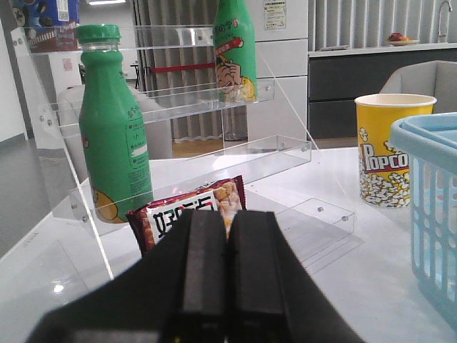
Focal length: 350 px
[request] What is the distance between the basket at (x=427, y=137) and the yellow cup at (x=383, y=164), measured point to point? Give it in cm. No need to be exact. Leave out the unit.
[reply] 26
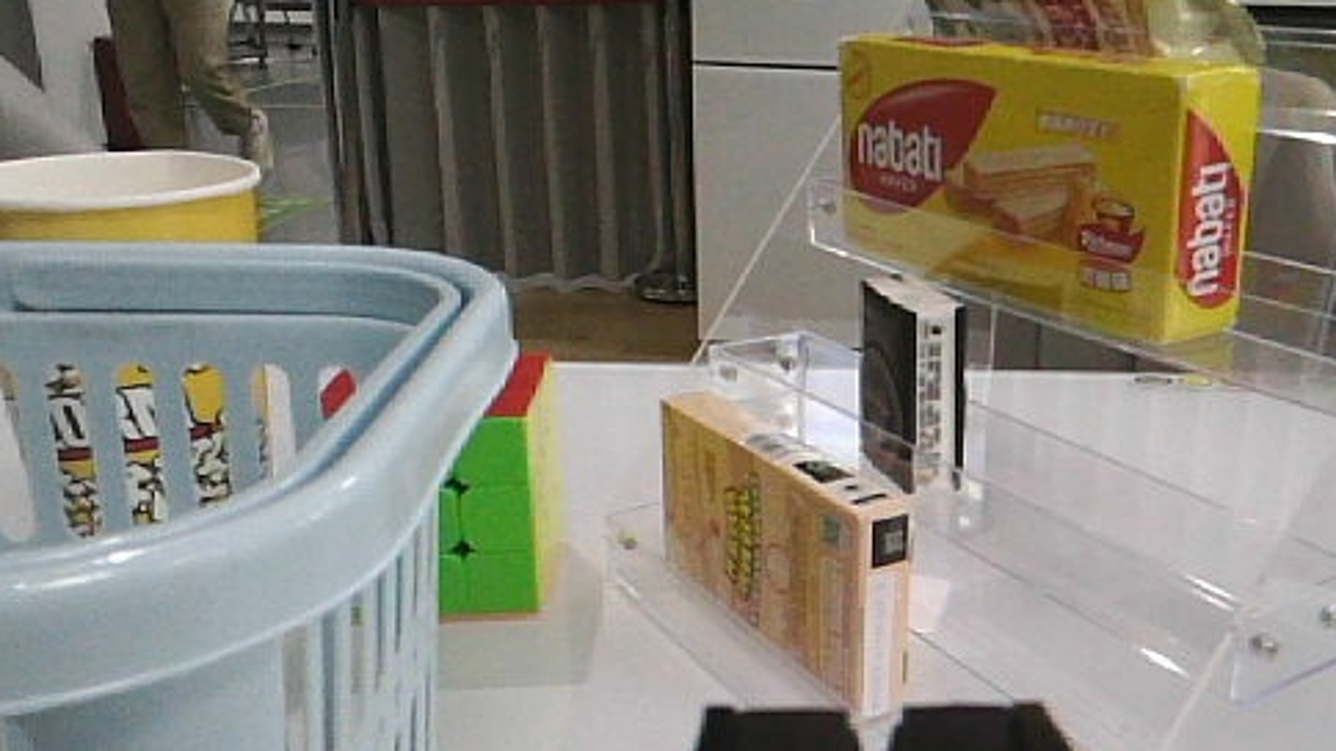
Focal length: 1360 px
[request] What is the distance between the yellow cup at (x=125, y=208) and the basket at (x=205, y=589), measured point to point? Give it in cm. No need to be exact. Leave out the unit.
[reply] 37
